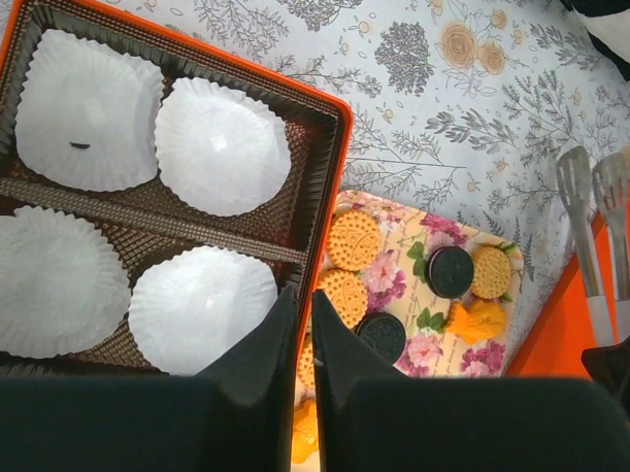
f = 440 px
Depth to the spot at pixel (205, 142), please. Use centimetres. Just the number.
30.7

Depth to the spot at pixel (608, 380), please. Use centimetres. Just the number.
35.9

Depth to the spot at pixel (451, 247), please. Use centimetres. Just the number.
38.7

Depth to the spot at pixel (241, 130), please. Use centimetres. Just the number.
31.5

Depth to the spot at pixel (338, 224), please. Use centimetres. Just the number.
34.4

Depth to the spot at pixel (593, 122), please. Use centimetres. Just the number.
47.5

